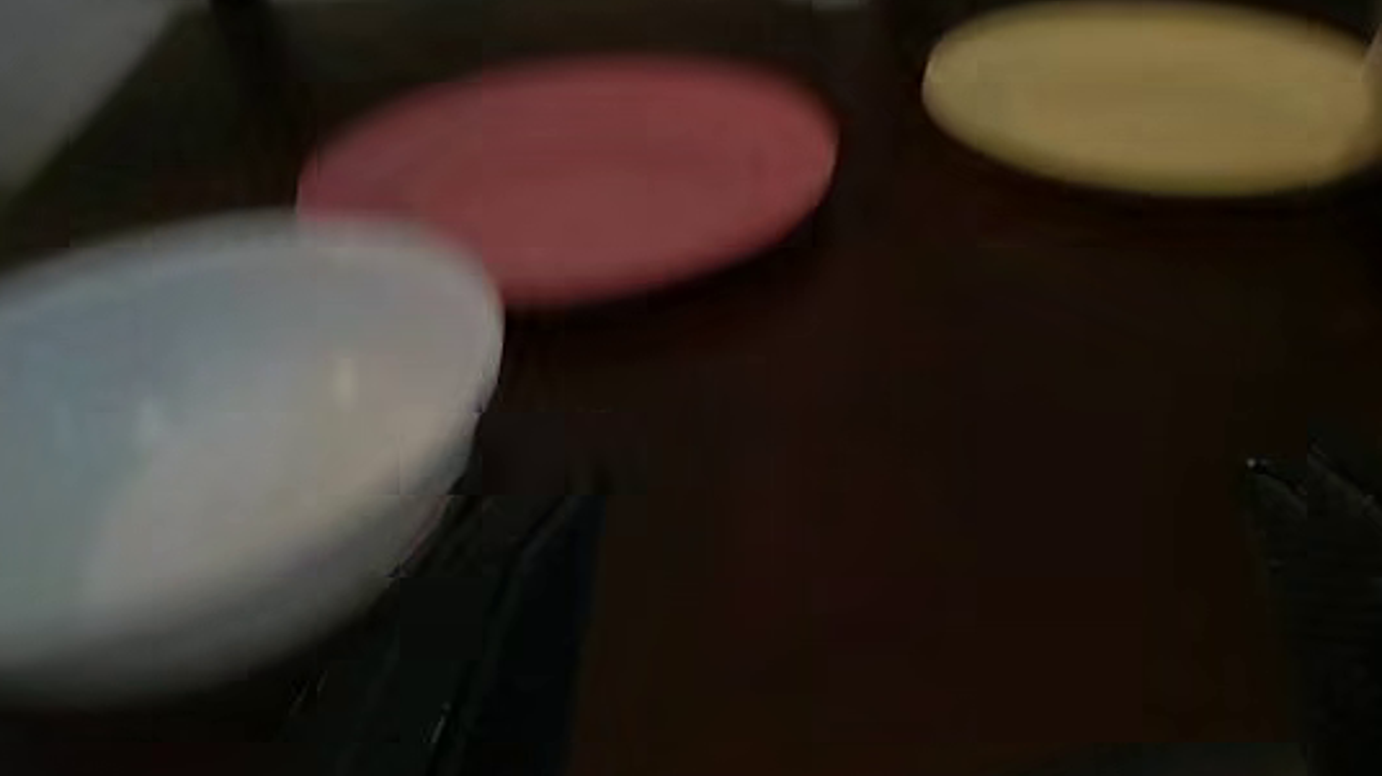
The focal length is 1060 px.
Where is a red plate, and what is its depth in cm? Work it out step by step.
Pixel: (602, 179)
Opposite edges: (326, 213), (833, 150)
Apparent span = sqrt((833 - 326)^2 + (213 - 150)^2) = 511 px
Physical span: about 19.6 cm
Distance = focal length * physical span / apparent span = 1060 * 19.6 / 511 = 40.7 cm
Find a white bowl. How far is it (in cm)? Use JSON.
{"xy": [235, 403], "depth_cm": 28.2}
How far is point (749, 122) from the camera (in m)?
0.46
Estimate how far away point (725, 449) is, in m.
0.29
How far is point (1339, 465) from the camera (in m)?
0.10
